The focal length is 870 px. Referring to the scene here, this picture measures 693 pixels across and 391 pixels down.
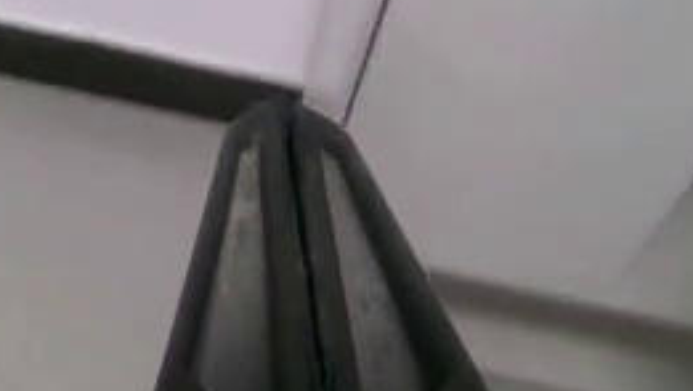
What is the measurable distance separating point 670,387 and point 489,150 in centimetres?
34.3

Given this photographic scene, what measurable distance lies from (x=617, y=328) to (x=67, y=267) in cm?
47.1

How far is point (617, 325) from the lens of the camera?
783 mm

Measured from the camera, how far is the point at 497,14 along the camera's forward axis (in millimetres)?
483

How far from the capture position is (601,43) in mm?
497

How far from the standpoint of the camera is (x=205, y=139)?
2.649 ft

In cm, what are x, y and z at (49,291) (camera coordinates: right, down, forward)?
(-24.1, 7.7, 67.0)

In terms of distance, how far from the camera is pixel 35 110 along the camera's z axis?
78.1 cm

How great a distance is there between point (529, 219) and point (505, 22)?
16.0 cm

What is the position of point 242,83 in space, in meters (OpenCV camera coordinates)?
(-0.100, -0.106, 0.805)

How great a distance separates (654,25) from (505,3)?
8.1 cm

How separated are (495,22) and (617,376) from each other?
399 millimetres

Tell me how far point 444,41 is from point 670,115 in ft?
0.47

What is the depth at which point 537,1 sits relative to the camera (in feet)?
1.56

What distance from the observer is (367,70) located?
19.98 inches

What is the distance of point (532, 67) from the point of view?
0.51 m

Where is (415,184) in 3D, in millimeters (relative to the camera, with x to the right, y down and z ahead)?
(42, -7, 575)

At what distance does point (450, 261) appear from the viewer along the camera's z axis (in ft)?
2.05
